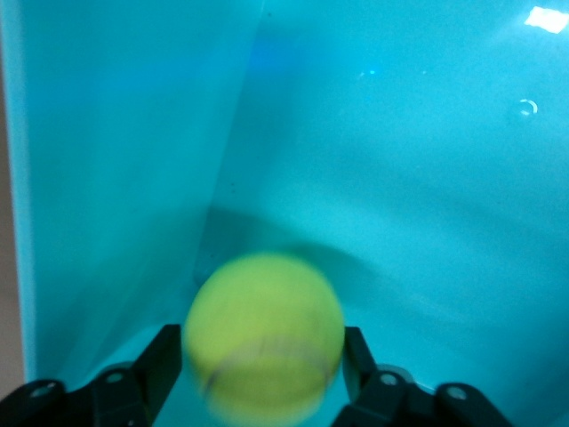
Tell me the distance between the camera and the ball at (264, 336). I need it in inches. Tell me briefly.
The ball at (264, 336) sits about 5 in away.

What's the straight distance from the spot at pixel (132, 59) over to the ball at (264, 336), in inches? Tell me briefly.
About 4 in apart.

camera to the spot at pixel (332, 286) distance pls
I need it in inches. Tell me briefly.
Maybe 7 in.

How far away does the spot at pixel (387, 50) sit from the point where this was shot, in inches? Tell me briefly.
Its depth is about 5 in.

Camera distance of the spot at pixel (67, 227), in inches? Tell me briefly.
It's 3 in away.

how far past the spot at pixel (40, 36) is the spot at pixel (132, 59), depth-wise
I need it in inches. Tell me briefly.
My estimate is 1 in.

Roughly how far is the spot at pixel (387, 50) from the spot at pixel (67, 227) in the actual scene, in inches? Tell me briefly.
Best guess: 5 in.

